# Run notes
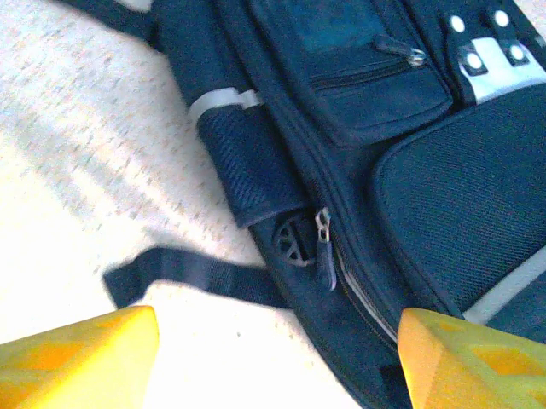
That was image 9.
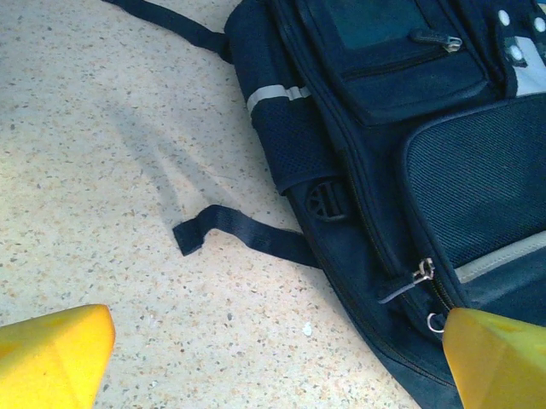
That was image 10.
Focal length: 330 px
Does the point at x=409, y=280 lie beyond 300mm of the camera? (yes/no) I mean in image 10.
No
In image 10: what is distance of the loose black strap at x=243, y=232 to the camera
267mm
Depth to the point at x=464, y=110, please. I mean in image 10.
242mm
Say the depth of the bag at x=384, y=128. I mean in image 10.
246mm
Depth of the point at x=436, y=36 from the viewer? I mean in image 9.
253mm
